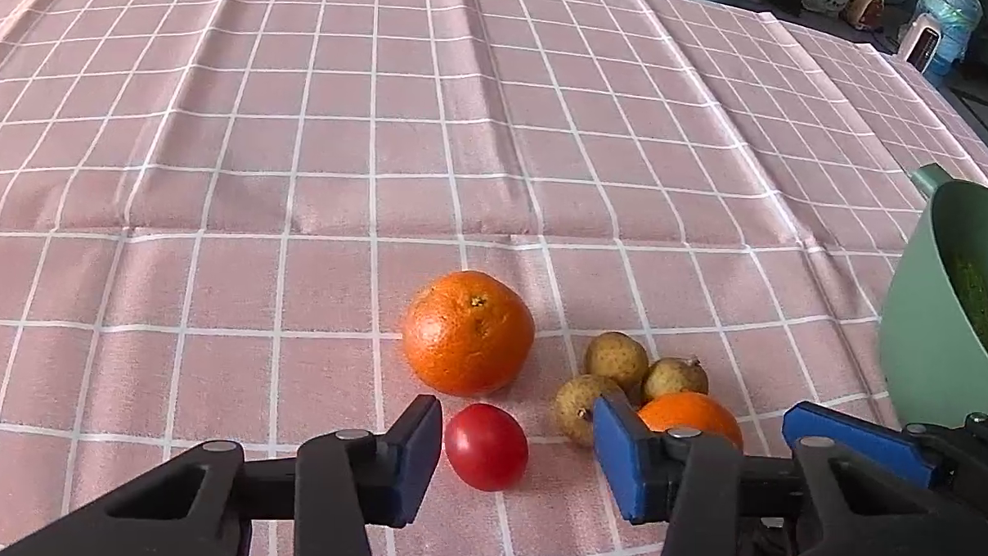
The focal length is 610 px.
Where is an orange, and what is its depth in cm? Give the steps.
Location: (466, 327)
Edges: (412, 301), (520, 369)
Apparent span = sqrt((520 - 412)^2 + (369 - 301)^2) = 128 px
True span ≈ 4.5 cm
Depth = focal length * true span / apparent span = 610 * 4.5 / 128 = 21.4 cm
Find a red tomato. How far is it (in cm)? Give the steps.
Location: (484, 441)
Edges: (467, 407), (506, 487)
Apparent span = sqrt((506 - 467)^2 + (487 - 407)^2) = 89 px
True span ≈ 3.0 cm
Depth = focal length * true span / apparent span = 610 * 3.0 / 89 = 20.6 cm
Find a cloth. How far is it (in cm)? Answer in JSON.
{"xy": [162, 194], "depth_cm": 24.9}
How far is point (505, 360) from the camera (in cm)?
21.0
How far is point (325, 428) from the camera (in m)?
0.20
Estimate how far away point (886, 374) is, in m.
0.26
